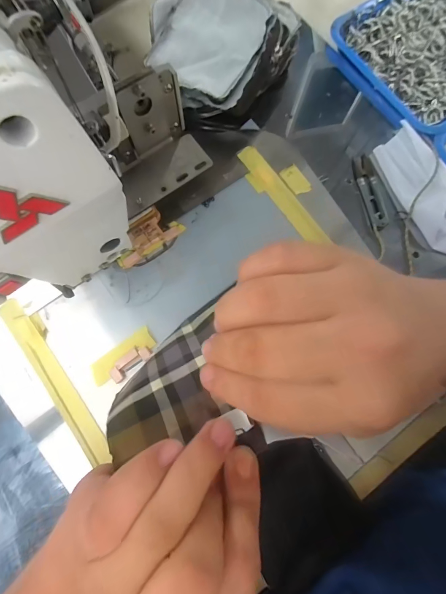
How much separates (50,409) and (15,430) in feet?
0.130

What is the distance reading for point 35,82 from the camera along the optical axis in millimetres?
117

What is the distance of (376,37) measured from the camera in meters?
0.423

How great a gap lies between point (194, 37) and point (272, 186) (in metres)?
0.197

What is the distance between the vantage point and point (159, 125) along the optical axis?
0.323 meters

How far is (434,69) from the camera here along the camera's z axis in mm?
411

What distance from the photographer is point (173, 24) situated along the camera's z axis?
0.356 meters

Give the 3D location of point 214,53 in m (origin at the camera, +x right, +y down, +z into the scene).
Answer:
(-0.010, -0.286, 0.354)

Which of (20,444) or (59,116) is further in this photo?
(20,444)

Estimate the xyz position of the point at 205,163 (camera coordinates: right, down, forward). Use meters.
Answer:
(-0.020, -0.152, 0.348)

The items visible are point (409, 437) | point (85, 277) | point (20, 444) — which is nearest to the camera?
point (85, 277)

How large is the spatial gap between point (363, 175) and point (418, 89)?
156 millimetres

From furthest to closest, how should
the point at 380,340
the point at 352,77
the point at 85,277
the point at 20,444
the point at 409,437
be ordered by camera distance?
the point at 352,77 → the point at 409,437 → the point at 20,444 → the point at 85,277 → the point at 380,340

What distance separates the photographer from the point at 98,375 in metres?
0.334

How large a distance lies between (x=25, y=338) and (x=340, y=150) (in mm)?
439

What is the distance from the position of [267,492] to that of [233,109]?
41.7 centimetres

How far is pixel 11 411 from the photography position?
1.085 ft

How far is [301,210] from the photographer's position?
0.379 metres

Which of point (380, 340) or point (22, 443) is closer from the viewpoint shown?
point (380, 340)

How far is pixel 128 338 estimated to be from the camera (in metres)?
0.343

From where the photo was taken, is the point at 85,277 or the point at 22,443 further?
the point at 22,443

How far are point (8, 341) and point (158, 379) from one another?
0.827ft

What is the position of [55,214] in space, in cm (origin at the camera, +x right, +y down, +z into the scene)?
(-9.2, -4.6, 16.8)
